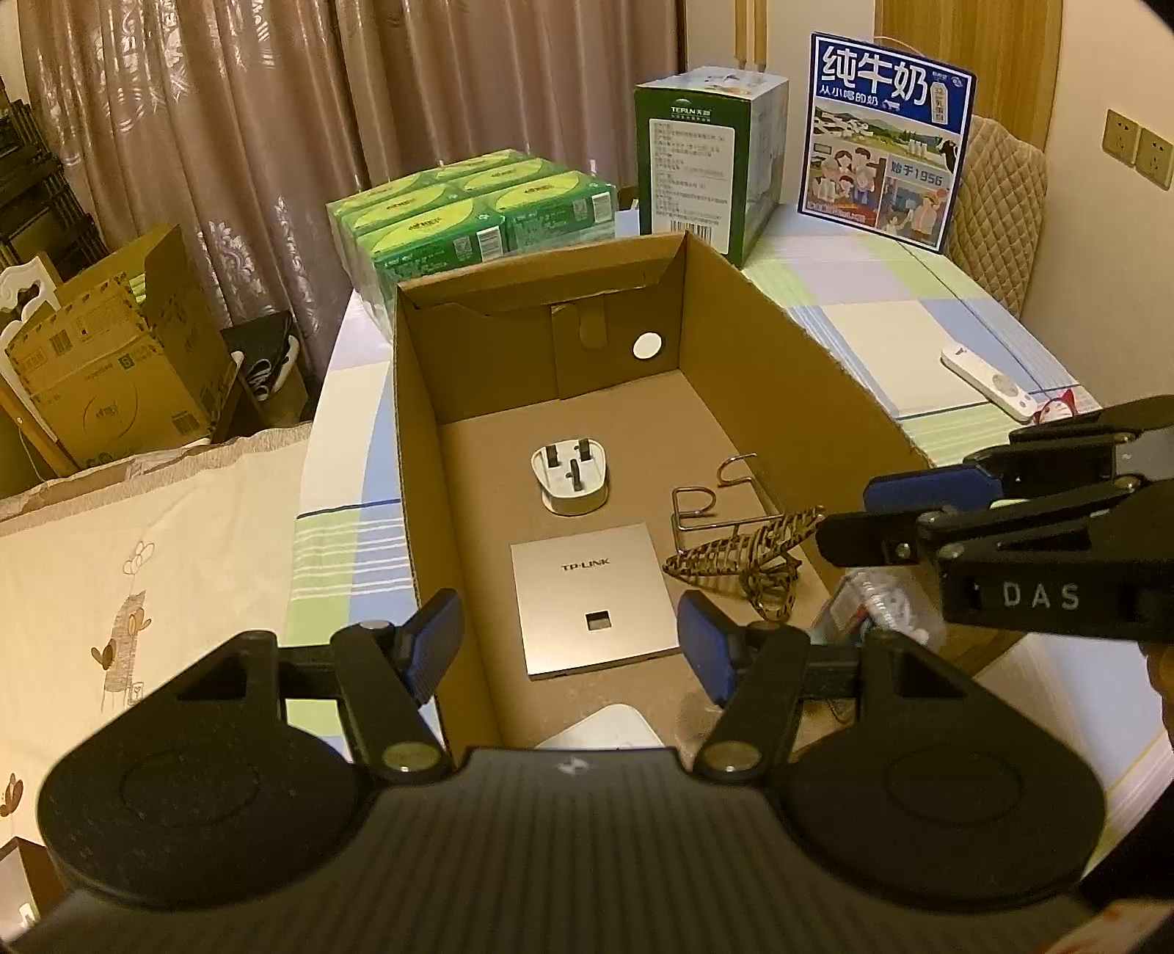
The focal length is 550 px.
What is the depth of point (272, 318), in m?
1.448
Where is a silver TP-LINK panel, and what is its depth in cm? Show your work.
Pixel: (587, 595)
Edge pixels: (518, 613), (666, 588)
Apparent size = sqrt((666 - 518)**2 + (613 - 588)**2) = 150 px
Physical size ~ 8.5 cm
Depth = focal length * physical size / apparent size = 550 * 8.5 / 150 = 31.2 cm
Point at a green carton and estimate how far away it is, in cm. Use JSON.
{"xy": [698, 161], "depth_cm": 49.9}
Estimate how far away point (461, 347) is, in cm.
37.7
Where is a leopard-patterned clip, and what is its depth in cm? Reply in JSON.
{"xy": [748, 557], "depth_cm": 29.9}
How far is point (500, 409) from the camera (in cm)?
42.6
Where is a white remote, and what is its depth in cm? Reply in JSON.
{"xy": [990, 382], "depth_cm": 40.5}
